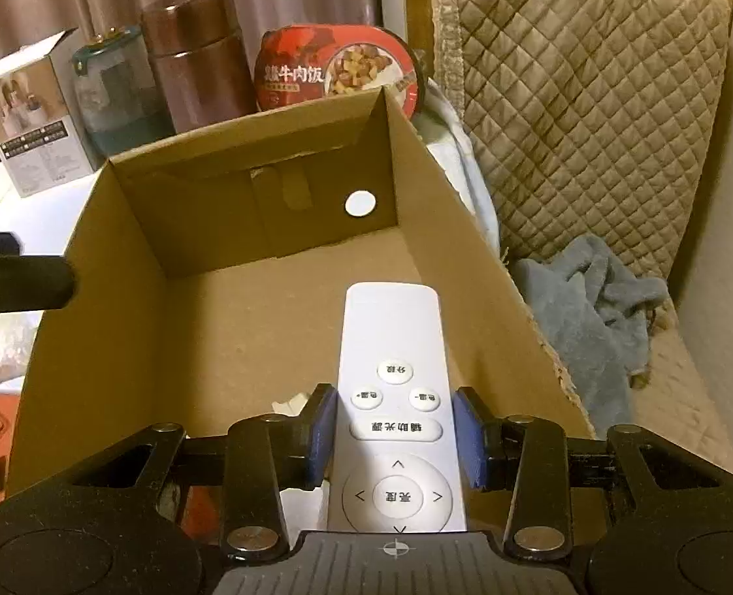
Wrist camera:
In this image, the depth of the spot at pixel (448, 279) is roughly 28.5 cm.
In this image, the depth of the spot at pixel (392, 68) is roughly 45.5 cm.
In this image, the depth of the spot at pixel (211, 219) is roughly 36.9 cm.
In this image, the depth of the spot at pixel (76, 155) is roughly 54.3 cm.
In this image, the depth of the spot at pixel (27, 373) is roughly 18.2 cm.
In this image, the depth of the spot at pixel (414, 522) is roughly 11.0 cm.
